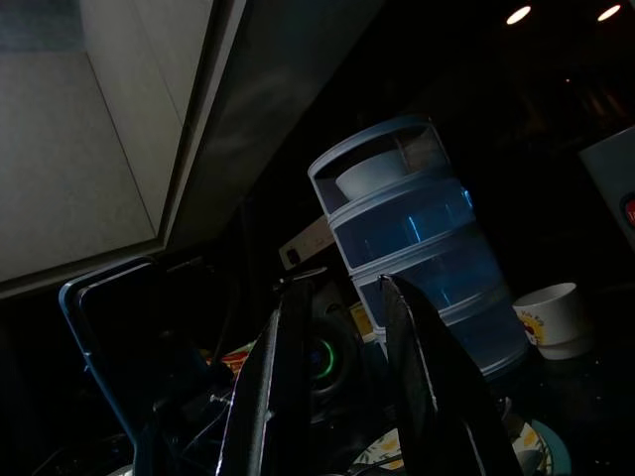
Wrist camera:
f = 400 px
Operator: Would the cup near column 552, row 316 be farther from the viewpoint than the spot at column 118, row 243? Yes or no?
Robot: no
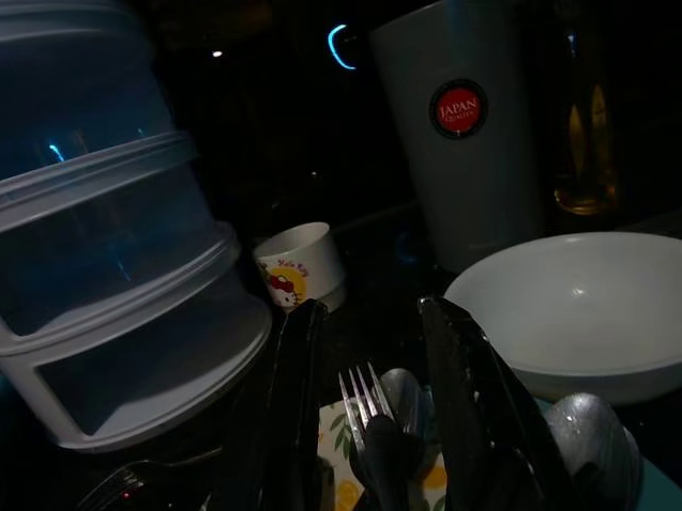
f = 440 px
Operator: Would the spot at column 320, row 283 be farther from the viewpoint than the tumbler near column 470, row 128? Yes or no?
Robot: yes
